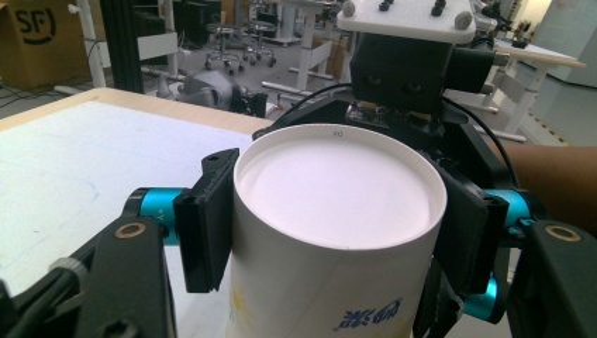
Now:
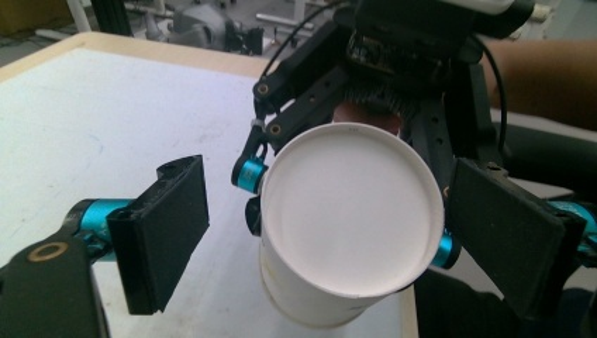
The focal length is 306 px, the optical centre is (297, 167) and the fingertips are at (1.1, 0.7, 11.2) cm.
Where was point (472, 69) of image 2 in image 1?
[464, 128]
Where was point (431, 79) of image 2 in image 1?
[424, 131]
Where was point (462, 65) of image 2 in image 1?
[454, 126]
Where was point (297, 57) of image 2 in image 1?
[296, 114]
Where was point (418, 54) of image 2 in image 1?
[409, 112]
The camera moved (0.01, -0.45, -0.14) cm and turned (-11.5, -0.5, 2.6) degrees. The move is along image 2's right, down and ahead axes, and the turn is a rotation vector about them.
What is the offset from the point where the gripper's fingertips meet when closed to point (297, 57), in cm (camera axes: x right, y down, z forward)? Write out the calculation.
In image 1: (296, 114)
Lens distortion: small, but the shift is too small to rely on once the turn is undone
Estimated depth ~ 14.5 cm
Right of the camera = (x - centre x) * depth / focal length = (297 - 297) * 14.5 / 306 = 0.0 cm
Down from the camera = (y - centre y) * depth / focal length = (57 - 167) * 14.5 / 306 = -5.2 cm
From the fingertips = (right, down, depth) - fingertips = (0.0, -5.2, 14.5) - (1.1, 0.7, 11.2) = (-1.1, -5.9, 3.3) cm
If I closed now, would that point be between the fingertips? no
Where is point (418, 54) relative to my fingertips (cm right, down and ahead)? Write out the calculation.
In image 1: (409, 112)
Lens distortion: small, but the shift is too small to rely on once the turn is undone
Estimated depth ~ 13.1 cm
Right of the camera = (x - centre x) * depth / focal length = (418 - 297) * 13.1 / 306 = 5.2 cm
Down from the camera = (y - centre y) * depth / focal length = (54 - 167) * 13.1 / 306 = -4.8 cm
From the fingertips = (right, down, depth) - fingertips = (5.2, -4.8, 13.1) - (1.1, 0.7, 11.2) = (4.1, -5.5, 1.9) cm
If I closed now, would that point be between the fingertips? no
